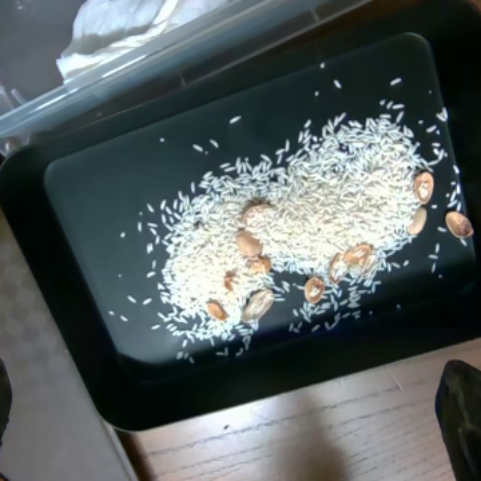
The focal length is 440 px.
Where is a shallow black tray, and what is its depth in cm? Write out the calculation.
Location: (80, 181)
Edge pixels: (230, 70), (318, 381)
Size in pixels = sqrt((318 - 230)^2 + (381 - 70)^2) = 323 px
True size: about 20.0 cm
Distance from the camera = focal length * true size / size in pixels = 440 * 20.0 / 323 = 27.2 cm
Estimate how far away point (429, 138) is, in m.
0.261
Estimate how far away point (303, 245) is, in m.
0.279
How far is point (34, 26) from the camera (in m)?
0.252
